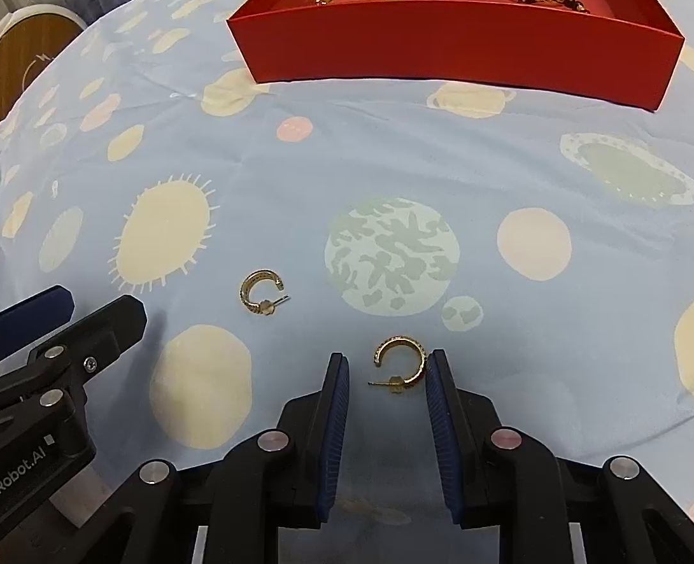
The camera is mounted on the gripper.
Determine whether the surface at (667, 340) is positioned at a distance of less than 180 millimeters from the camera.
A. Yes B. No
A
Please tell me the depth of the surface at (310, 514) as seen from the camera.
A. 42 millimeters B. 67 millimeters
B
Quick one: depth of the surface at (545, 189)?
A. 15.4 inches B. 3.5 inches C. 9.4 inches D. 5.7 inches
D
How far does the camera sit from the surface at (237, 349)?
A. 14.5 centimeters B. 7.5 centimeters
A
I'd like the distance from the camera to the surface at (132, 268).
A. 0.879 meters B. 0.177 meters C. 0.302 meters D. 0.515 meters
B
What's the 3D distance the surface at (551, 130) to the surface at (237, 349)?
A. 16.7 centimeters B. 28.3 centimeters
A
